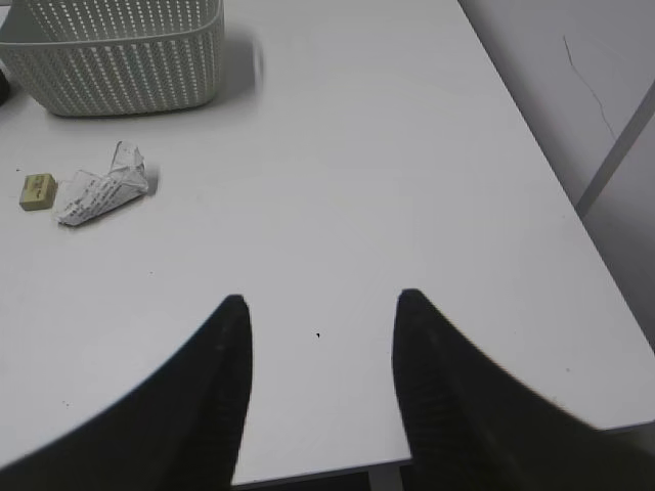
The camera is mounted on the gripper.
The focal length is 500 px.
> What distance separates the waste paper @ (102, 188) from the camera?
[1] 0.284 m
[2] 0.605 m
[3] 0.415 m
3
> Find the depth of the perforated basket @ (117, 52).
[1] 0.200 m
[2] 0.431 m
2
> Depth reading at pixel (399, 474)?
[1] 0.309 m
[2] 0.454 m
1
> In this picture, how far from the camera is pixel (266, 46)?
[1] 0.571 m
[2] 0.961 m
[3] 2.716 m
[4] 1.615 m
1
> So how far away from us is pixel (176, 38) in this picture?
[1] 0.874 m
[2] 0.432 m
2
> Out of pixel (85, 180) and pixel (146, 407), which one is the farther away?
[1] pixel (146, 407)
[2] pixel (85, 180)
2
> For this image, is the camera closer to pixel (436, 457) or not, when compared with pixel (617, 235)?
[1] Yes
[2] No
1
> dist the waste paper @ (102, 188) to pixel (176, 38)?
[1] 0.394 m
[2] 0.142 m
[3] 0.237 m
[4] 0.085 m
2
